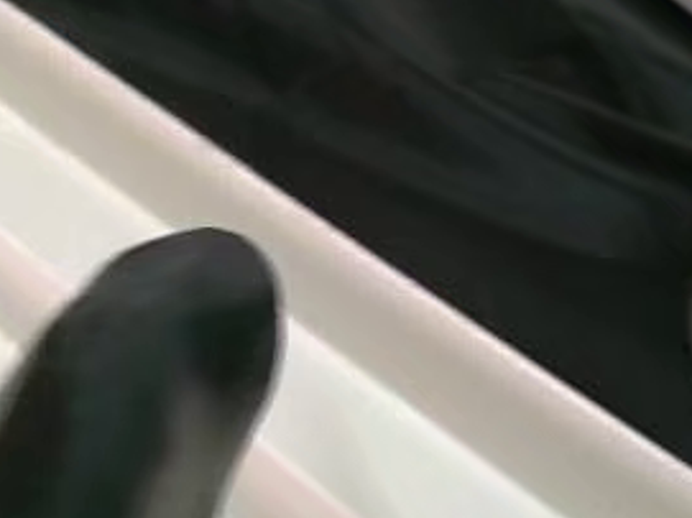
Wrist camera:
The spot at (261,376) and the spot at (366,412): which is further from the camera?
(A) the spot at (366,412)
(B) the spot at (261,376)
A
For the spot at (187,243) and the spot at (476,82), which is farther from the camera?
(A) the spot at (187,243)
(B) the spot at (476,82)
B
Depth of the spot at (486,404) from the viewer?
(A) 2.23 m
(B) 1.04 m
(C) 0.22 m
(D) 0.48 m
C
Next, the distance between the spot at (366,412) and the spot at (187,243).
(A) 0.14 m
(B) 0.08 m
(C) 0.26 m
A
The spot at (476,82) from the spot at (560,447), distance?
(A) 0.33 m
(B) 0.04 m
(C) 0.17 m
(D) 0.08 m
C
how far away is the spot at (560,447) from the camera in this shot
(A) 0.22 m
(B) 0.10 m
(C) 0.07 m
(D) 0.14 m
A
Report the depth value at the spot at (634,442).
(A) 0.10 m
(B) 0.21 m
B
